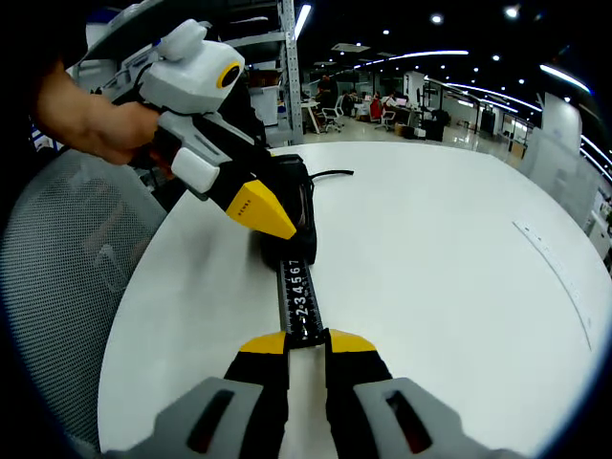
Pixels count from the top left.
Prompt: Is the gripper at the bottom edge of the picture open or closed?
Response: The gripper is closed, or very nearly so, with its yellow-tipped fingers together at the end of a dark strip.

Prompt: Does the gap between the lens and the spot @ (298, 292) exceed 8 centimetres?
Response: Yes

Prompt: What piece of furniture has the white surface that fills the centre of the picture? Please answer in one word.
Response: Table

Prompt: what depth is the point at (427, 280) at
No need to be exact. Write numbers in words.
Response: Sixteen centimetres

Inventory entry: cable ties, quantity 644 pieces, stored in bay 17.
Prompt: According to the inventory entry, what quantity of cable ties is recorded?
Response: The recorded quantity of cable ties is 644 pieces.

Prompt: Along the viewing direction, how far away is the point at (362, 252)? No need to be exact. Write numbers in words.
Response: Nineteen centimetres

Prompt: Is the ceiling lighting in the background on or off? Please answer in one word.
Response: On

